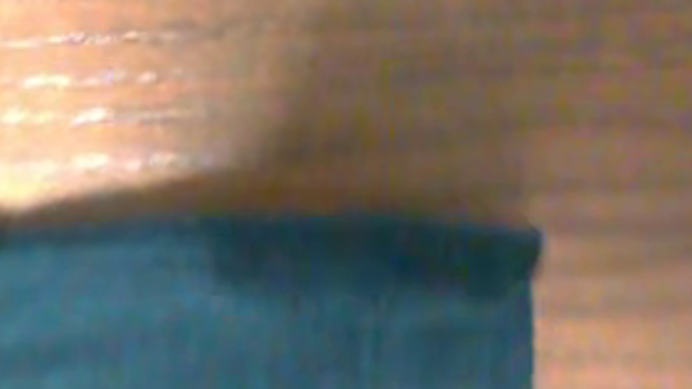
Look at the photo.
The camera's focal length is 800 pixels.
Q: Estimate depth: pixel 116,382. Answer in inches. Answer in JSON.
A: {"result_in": 5.7}
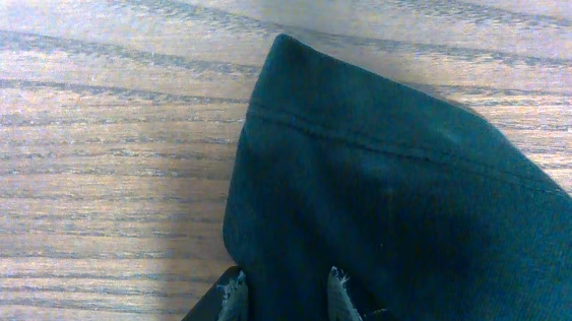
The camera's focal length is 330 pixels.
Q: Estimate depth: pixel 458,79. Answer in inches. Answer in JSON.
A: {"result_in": 4.1}
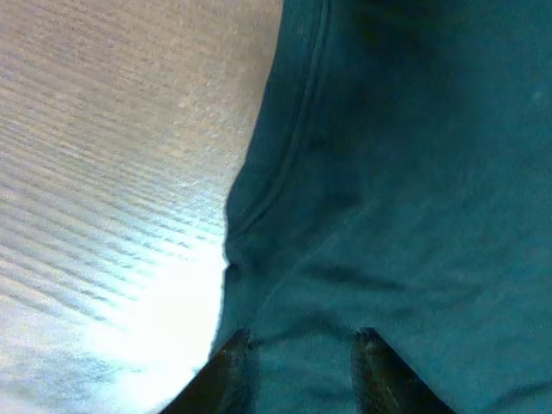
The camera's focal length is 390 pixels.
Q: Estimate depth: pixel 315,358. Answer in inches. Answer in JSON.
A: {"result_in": 7.7}
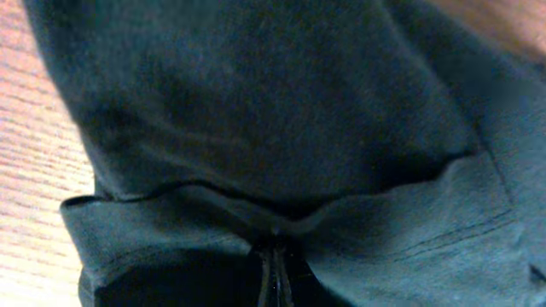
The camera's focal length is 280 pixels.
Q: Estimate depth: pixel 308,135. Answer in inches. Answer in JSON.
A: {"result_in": 3.2}
